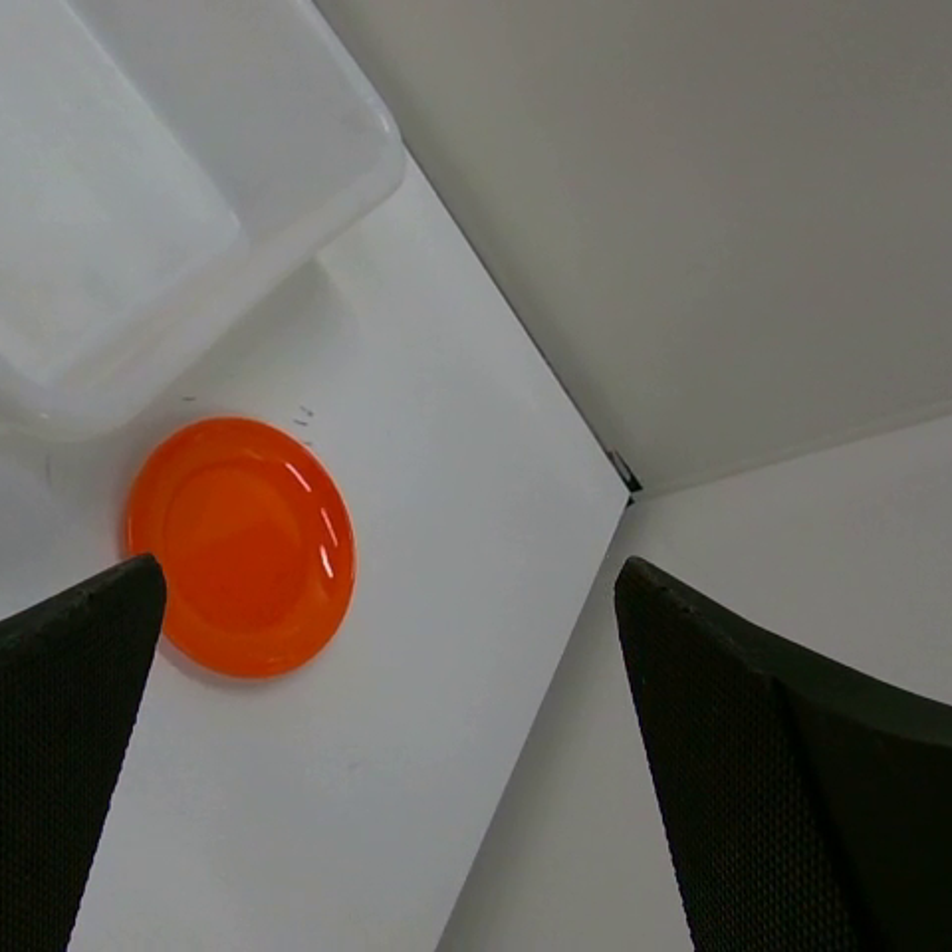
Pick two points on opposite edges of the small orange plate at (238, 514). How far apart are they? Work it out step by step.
Actual size ≈ 15.1 cm
Edges: (191, 425), (297, 664)
Apparent size = sqrt((297 - 191)^2 + (664 - 425)^2) = 261 px
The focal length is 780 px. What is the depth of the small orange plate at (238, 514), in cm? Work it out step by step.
Depth = focal length * actual size / apparent size = 780 * 15.1 / 261 = 45.1 cm
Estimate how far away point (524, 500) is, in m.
0.661
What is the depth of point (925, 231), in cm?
56.9
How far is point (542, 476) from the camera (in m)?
0.689
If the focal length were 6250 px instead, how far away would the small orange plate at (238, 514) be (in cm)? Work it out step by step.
Depth = focal length * actual size / apparent size = 6250 * 15.1 / 261 = 361.6 cm
